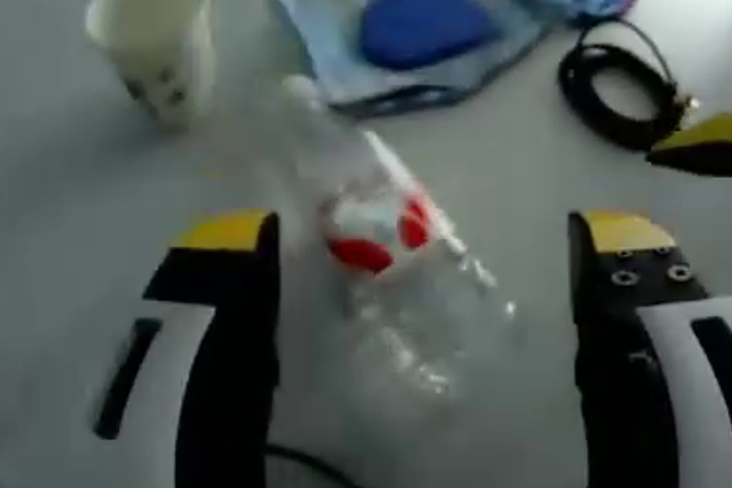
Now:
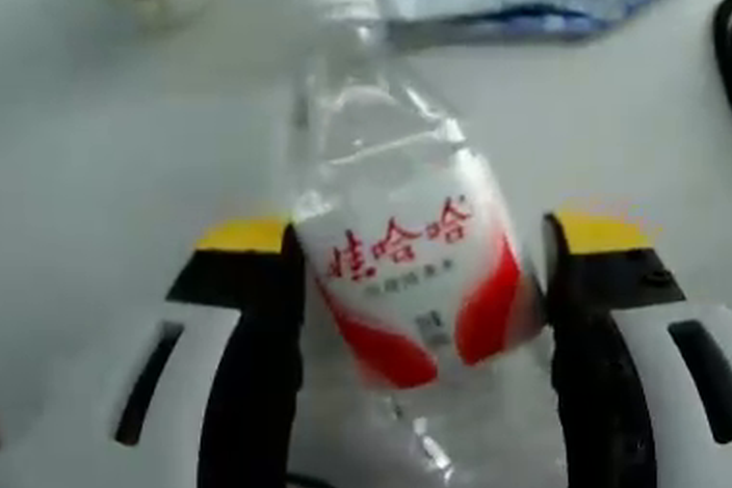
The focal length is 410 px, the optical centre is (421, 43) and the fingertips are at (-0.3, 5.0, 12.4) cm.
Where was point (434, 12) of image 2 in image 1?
[353, 98]
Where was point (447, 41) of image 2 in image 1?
[365, 116]
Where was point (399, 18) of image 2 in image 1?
[333, 102]
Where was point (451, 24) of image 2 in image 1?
[365, 104]
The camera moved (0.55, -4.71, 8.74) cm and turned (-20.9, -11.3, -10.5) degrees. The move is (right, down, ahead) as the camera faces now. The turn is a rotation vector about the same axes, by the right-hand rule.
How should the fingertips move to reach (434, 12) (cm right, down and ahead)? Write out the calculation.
Same point in image 1: (353, 98)
Lens distortion: small
Without the rotation = (353, 98) rotated by (20.9, 11.3, 10.5) degrees = (439, -59)
Parallax in y = -59 − 12 = -71 px
Pixels from centre = -59 − 43 = -102 px
Depth = (focal length × move down − pixels from centre × move ahead) / parallax = (410 × (-4.71) − (-102) × 8.74) / (-71) = (-1931.1 − (-891.48)) / (-71) = -1039.62 / (-71) = 14.6 cm
Right of the camera = (x − centre x) × depth / focal length = (434 − 421) × 14.6 / 410 = 0.5 cm
Down from the camera = (y − centre y) × depth / focal length = (12 − 43) × 14.6 / 410 = -1.1 cm
From the fingertips = (right, down, depth) − fingertips = (0.5, -1.1, 14.6) − (-0.3, 5.0, 12.4) = (0.8, -6.1, 2.2) cm
Between the fingers? no
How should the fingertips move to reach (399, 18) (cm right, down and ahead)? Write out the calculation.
Same point in image 1: (333, 102)
Lens distortion: small
Without the rotation = (333, 102) rotated by (20.9, 11.3, 10.5) degrees = (419, -58)
Parallax in y = -58 − 18 = -76 px
Pixels from centre = -58 − 43 = -101 px
Depth = (focal length × move down − pixels from centre × move ahead) / parallax = (410 × (-4.71) − (-101) × 8.74) / (-76) = (-1931.1 − (-882.74)) / (-76) = -1048.36 / (-76) = 13.8 cm
Right of the camera = (x − centre x) × depth / focal length = (399 − 421) × 13.8 / 410 = -0.7 cm
Down from the camera = (y − centre y) × depth / focal length = (18 − 43) × 13.8 / 410 = -0.8 cm
From the fingertips = (right, down, depth) − fingertips = (-0.7, -0.8, 13.8) − (-0.3, 5.0, 12.4) = (-0.4, -5.8, 1.4) cm
Between the fingers? no
